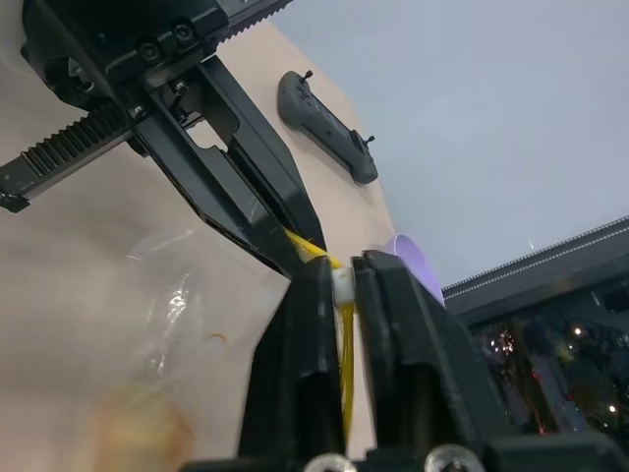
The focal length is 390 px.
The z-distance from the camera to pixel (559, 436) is 0.050 m.
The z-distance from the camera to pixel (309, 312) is 0.073 m.
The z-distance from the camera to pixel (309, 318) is 0.072 m.
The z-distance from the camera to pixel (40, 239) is 0.197 m.
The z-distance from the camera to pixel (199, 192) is 0.112 m.
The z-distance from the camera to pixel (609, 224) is 0.669 m.
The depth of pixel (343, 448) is 0.063 m.
